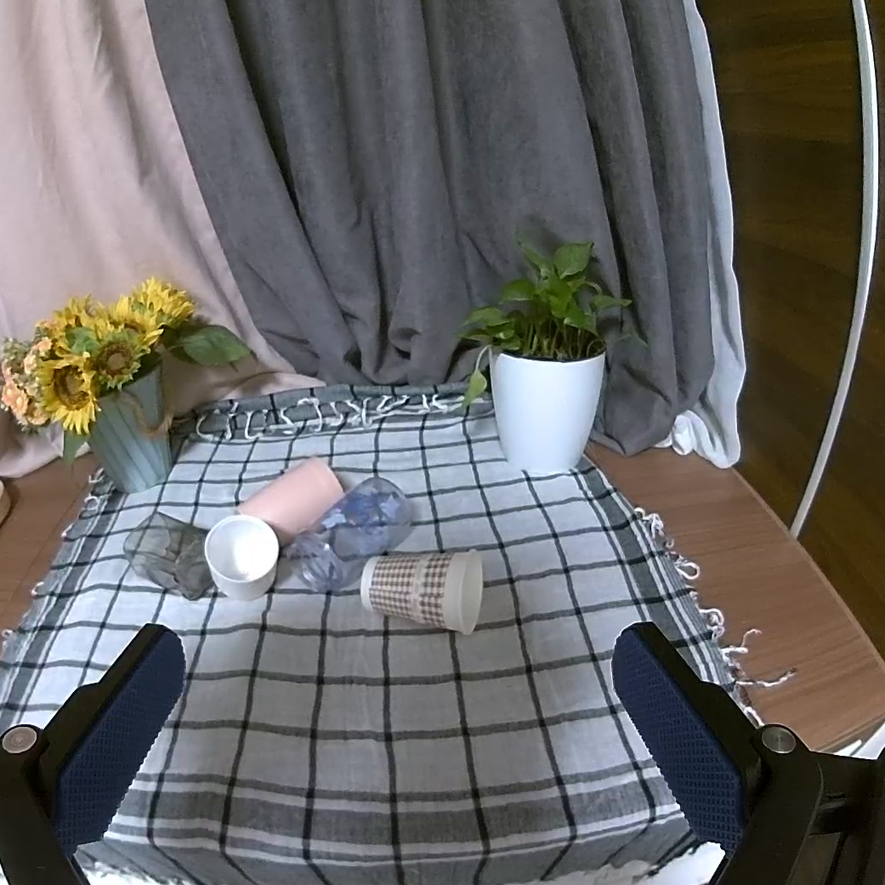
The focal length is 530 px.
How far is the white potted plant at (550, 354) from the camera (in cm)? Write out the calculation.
Real size ≈ 16.7 cm
Opposite edges: (462, 328), (604, 371)
Size in pixels = √((604 - 462)² + (371 - 328)²) = 148 px
Distance = focal length × real size / size in pixels = 530 × 16.7 / 148 = 59.8 cm
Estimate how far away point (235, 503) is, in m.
0.625
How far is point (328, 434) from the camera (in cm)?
74.7
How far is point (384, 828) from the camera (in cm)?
29.3
